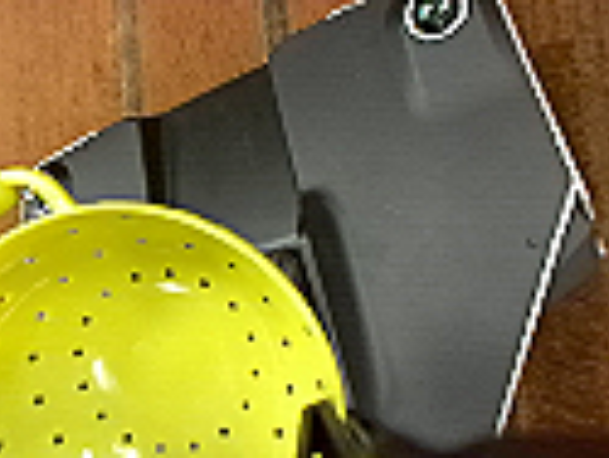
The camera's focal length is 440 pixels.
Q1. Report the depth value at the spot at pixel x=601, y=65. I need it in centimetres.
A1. 62.1 centimetres

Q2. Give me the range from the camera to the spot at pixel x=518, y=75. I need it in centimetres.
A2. 39.8 centimetres

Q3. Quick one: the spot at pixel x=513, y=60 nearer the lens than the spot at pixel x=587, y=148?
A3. Yes

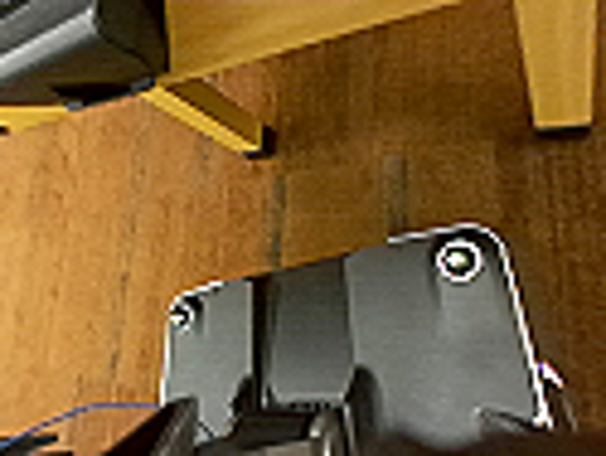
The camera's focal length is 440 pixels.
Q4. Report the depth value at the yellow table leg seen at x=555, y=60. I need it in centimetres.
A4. 61.1 centimetres

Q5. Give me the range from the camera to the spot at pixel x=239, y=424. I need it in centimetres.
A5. 62.2 centimetres

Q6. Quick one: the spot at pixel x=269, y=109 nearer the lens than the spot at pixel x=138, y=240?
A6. Yes

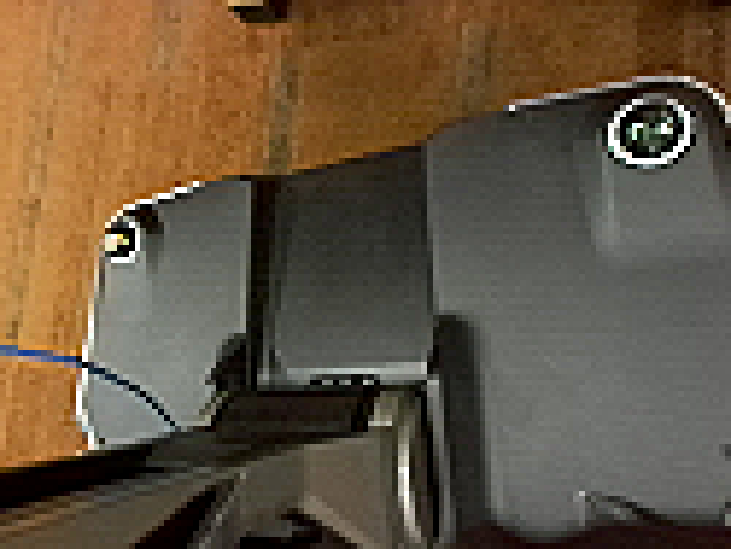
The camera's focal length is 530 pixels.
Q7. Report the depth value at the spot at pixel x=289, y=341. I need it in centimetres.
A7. 52.0 centimetres

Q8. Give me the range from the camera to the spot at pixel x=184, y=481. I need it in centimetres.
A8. 20.7 centimetres

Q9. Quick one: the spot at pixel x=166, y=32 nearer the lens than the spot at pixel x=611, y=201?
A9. No

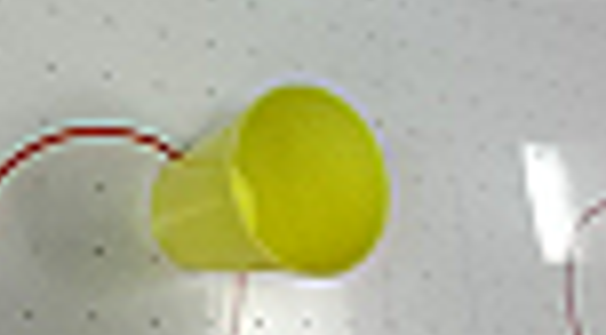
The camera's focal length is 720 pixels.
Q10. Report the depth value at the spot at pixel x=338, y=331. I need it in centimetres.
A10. 34.9 centimetres

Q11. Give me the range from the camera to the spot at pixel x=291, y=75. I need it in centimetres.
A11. 36.3 centimetres

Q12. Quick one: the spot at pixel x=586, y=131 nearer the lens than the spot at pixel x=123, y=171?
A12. No

